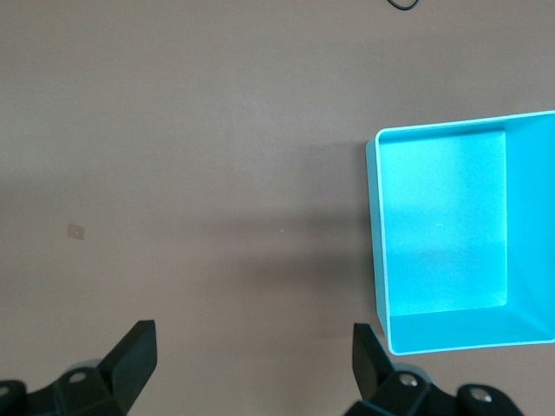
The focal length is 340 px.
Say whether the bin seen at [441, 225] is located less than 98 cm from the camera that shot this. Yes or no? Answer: yes
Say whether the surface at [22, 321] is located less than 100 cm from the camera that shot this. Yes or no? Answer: yes
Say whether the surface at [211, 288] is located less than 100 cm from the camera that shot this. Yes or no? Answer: yes
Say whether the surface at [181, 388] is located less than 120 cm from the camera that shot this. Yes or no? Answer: yes
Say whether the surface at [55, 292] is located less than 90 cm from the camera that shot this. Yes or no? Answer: yes
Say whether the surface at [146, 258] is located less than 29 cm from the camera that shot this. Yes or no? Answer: no
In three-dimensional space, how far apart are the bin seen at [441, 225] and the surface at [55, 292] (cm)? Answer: 67 cm
